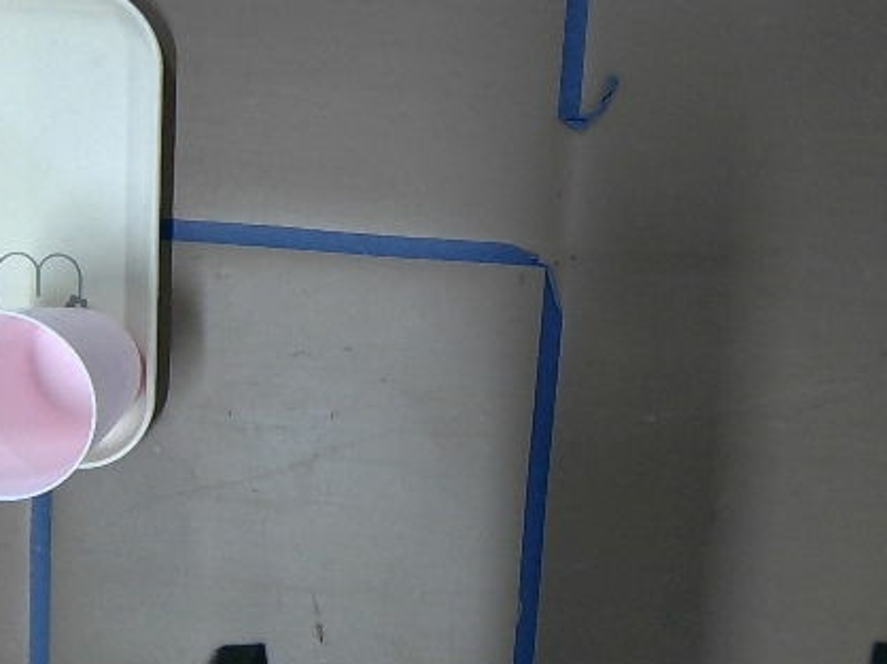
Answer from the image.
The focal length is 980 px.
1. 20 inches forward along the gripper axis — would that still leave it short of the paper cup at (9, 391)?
no
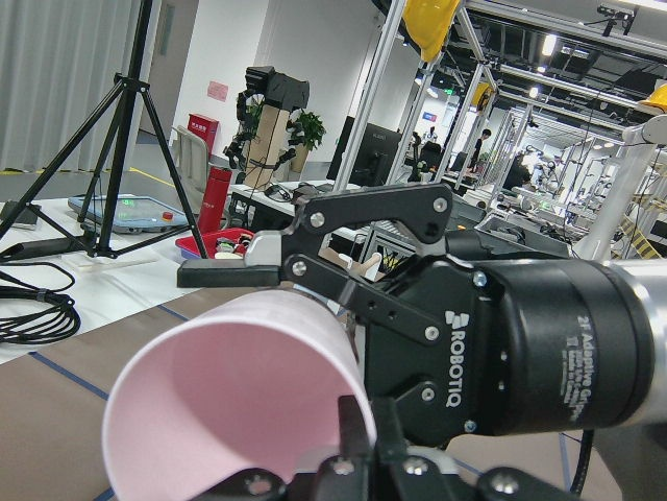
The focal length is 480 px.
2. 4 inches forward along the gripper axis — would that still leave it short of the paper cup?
no
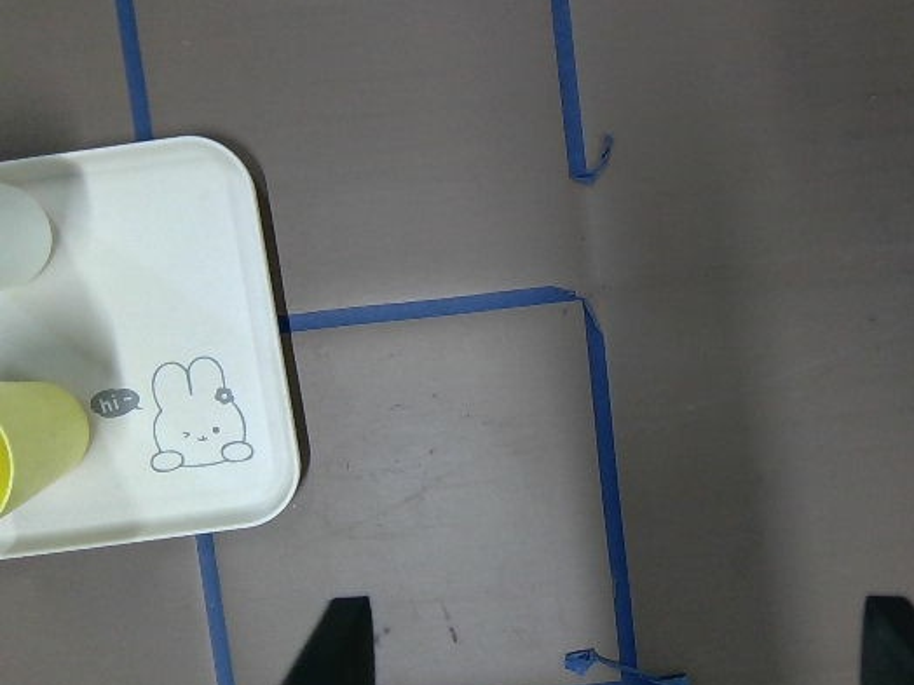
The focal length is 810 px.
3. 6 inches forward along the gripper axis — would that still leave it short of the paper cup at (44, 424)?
yes
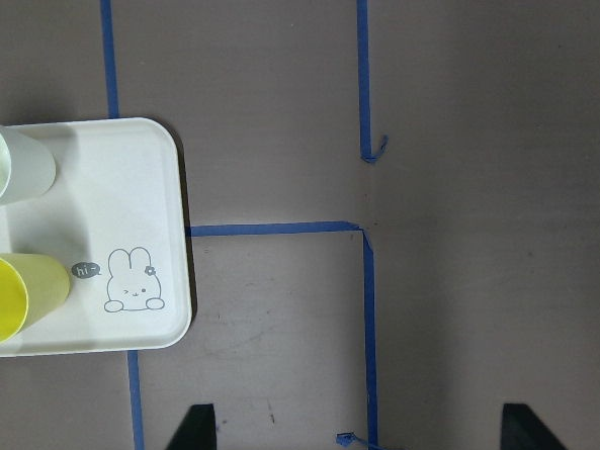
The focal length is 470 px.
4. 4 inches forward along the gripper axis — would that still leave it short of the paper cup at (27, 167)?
yes
